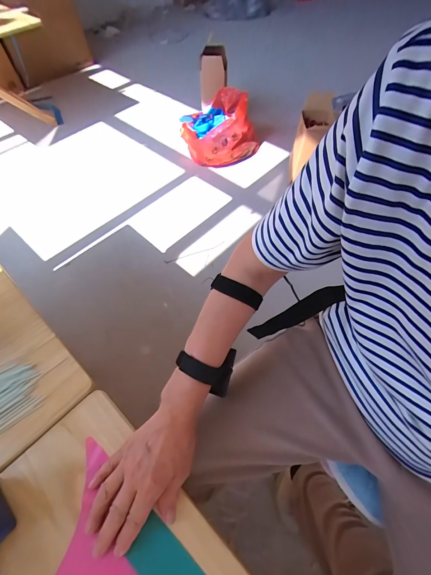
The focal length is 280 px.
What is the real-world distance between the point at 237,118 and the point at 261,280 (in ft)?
4.213

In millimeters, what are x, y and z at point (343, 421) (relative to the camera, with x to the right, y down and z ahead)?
(177, 186, 384)

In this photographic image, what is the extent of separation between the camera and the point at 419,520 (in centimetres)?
33.6

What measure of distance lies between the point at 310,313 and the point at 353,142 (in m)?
0.303

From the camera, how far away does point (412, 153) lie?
170 mm

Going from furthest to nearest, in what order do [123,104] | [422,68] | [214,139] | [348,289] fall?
[123,104], [214,139], [348,289], [422,68]

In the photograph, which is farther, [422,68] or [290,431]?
[290,431]

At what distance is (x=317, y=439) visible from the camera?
0.391 meters

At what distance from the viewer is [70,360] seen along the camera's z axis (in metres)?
0.444

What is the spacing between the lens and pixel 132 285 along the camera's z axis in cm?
115.4

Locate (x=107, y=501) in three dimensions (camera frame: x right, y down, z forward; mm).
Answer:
(-127, 251, 327)

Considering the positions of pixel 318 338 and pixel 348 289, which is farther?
pixel 318 338

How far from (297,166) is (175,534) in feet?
4.279

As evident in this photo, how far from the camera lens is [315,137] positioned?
1.151 metres

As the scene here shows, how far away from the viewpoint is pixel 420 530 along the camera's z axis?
0.334 m

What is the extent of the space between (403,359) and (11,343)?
552mm

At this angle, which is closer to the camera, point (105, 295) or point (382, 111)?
point (382, 111)

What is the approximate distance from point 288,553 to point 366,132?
0.922 m

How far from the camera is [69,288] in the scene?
1052 mm

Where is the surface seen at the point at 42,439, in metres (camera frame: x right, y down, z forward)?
(-0.242, 0.212, 0.387)

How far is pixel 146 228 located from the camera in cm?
139.7

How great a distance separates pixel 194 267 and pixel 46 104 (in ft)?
5.302

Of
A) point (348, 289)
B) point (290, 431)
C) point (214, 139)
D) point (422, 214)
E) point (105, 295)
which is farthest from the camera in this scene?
point (214, 139)
